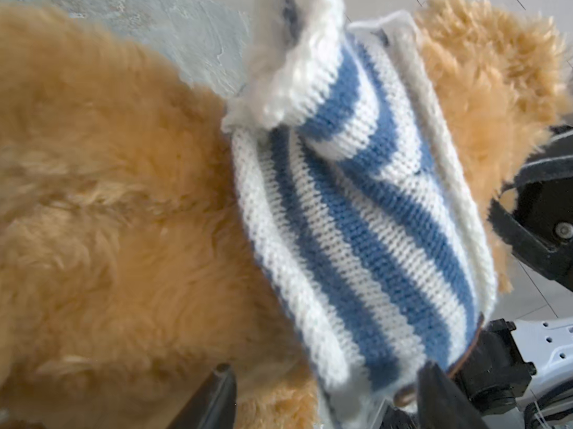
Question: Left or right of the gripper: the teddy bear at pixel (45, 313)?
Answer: left

